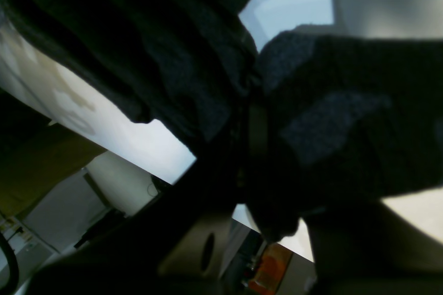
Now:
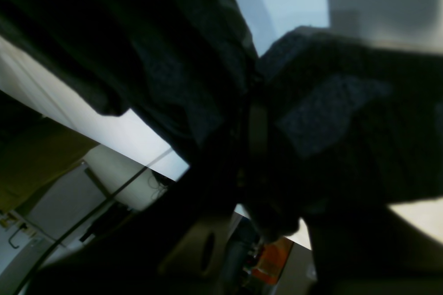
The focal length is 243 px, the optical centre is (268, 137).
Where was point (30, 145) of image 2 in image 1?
[37, 150]
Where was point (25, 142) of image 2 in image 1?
[32, 148]
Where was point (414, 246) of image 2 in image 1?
on the gripper
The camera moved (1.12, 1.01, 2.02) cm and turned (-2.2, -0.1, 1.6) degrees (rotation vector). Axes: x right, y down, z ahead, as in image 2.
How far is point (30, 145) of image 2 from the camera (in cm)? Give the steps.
In image 1: (37, 150)
Lens distortion: small
Without the rotation = (37, 150) rotated by (2.2, 0.1, -1.6) degrees = (39, 147)
Shift in x = 39 - 30 = 9 px, too small to triangulate
Depth ≈ 86.8 cm
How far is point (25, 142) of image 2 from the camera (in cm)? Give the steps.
In image 1: (32, 148)
Lens distortion: small
Without the rotation = (32, 148) rotated by (2.2, 0.1, -1.6) degrees = (33, 145)
Shift in x = 33 - 25 = 8 px, too small to triangulate
Depth ≈ 86.3 cm
